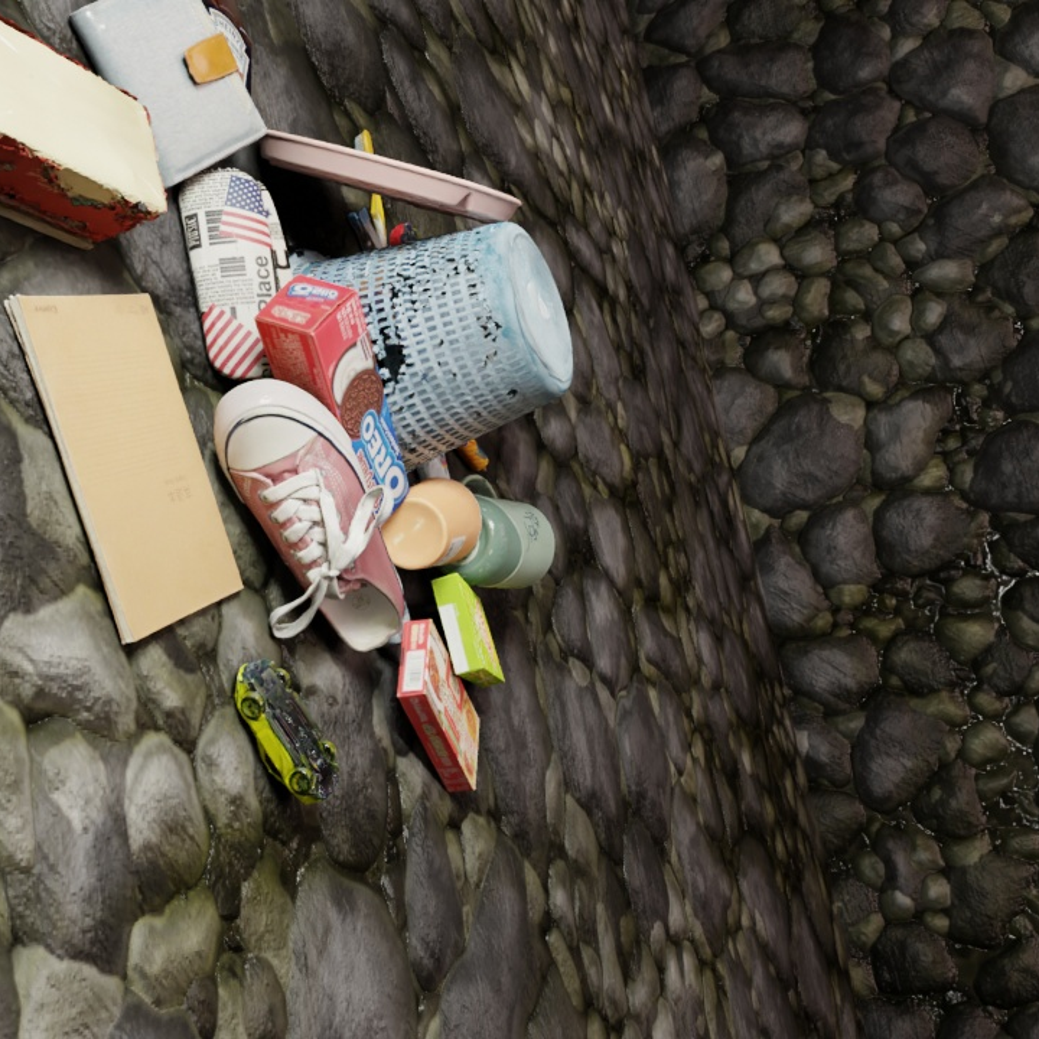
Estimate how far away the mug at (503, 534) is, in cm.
122.8
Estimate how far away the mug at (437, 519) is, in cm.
111.5
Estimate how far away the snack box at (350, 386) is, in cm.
98.4
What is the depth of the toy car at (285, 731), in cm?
88.7
